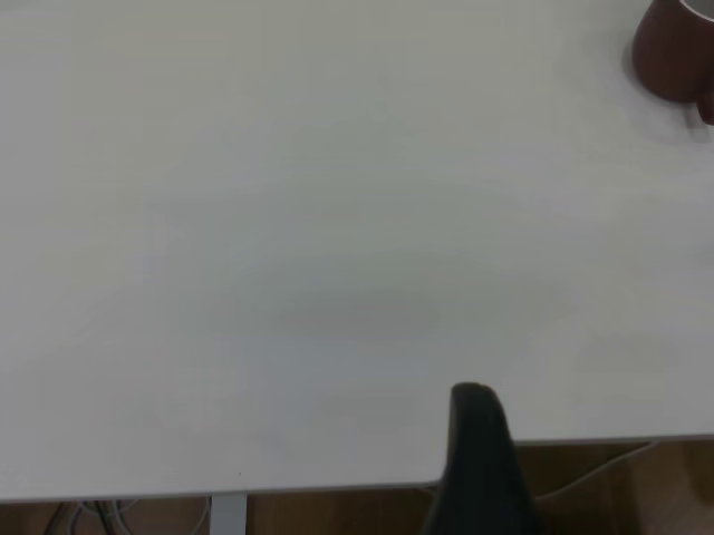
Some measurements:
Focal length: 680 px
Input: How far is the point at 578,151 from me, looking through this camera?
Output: Roughly 553 millimetres.
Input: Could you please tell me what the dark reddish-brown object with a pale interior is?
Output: It looks like a mug or cup with a handle.
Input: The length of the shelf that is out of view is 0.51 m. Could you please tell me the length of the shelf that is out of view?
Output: 0.51 m
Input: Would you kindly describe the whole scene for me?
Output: The photo looks down on a mostly empty white tabletop, with a dark reddish-brown mug partly in view at the upper right. A dark, blurry shape, probably part of the gripper, rises from the bottom edge. Beyond the table's edge, some cables lie on a brown floor.
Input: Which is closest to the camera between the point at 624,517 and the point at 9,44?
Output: The point at 9,44.
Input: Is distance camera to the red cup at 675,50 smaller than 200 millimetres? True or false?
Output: False.
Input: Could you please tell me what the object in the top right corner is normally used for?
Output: Holding drinks
